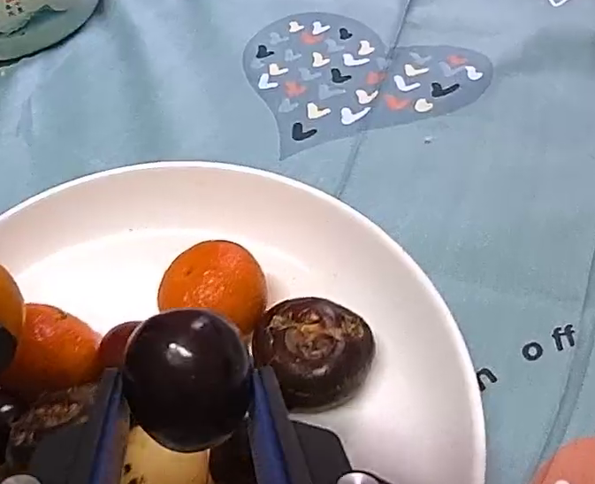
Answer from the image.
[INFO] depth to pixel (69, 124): 0.324 m.
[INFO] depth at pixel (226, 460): 0.166 m.
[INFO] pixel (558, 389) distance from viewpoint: 0.209 m.
